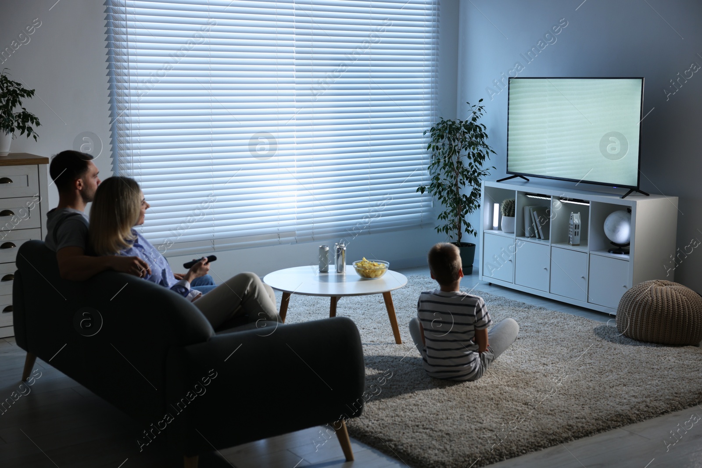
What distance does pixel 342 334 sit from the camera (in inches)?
96.8

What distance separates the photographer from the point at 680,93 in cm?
441

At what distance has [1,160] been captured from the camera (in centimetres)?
390

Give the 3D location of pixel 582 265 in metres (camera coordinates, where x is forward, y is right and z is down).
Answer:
(4.70, 1.56, 0.21)

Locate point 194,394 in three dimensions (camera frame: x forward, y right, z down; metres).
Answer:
(2.17, -0.49, 0.50)

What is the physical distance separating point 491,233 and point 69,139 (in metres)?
3.13

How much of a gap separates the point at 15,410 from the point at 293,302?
218cm

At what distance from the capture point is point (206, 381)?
2.19 m

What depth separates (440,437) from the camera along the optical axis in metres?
2.70

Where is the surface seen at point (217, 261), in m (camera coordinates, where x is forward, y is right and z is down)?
(5.24, -1.01, 0.21)

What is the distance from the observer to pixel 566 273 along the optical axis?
4828mm

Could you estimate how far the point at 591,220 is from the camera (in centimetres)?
460

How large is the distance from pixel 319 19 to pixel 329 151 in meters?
1.04

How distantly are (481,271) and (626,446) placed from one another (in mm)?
2941

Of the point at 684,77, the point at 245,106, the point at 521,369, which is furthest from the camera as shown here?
the point at 245,106

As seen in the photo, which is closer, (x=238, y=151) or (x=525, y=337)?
(x=525, y=337)

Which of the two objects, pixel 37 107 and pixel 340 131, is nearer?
pixel 37 107

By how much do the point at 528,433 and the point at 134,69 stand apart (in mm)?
3532

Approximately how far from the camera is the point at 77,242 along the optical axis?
269cm

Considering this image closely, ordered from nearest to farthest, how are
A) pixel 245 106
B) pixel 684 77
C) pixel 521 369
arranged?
pixel 521 369 → pixel 684 77 → pixel 245 106

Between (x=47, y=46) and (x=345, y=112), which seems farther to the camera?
(x=345, y=112)

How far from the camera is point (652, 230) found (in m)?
4.38

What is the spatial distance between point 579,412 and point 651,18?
2850mm
